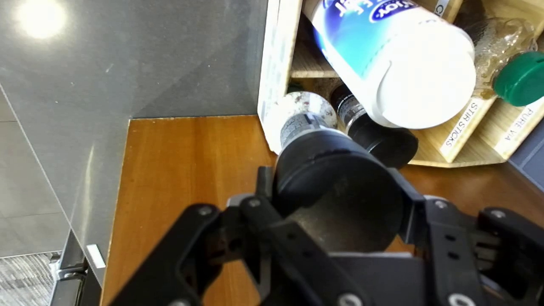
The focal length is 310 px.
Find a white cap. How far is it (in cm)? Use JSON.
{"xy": [423, 75], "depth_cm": 19.7}
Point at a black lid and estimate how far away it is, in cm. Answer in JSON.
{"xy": [389, 143], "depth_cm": 29.9}
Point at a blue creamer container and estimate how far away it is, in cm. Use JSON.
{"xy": [399, 54], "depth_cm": 19.4}
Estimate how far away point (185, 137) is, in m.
0.38
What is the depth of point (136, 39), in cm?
33.3
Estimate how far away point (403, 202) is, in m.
0.14
